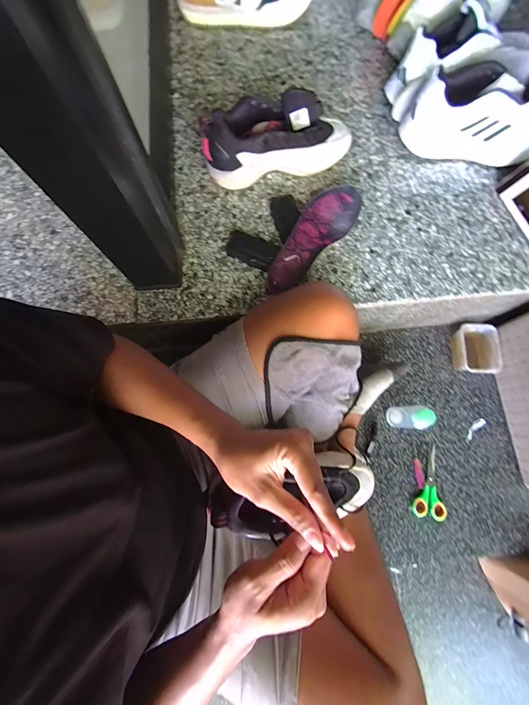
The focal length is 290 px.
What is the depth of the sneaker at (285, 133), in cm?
52.8
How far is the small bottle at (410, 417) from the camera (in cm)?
58.4
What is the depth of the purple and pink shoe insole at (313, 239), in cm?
53.3
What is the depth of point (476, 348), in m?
0.63
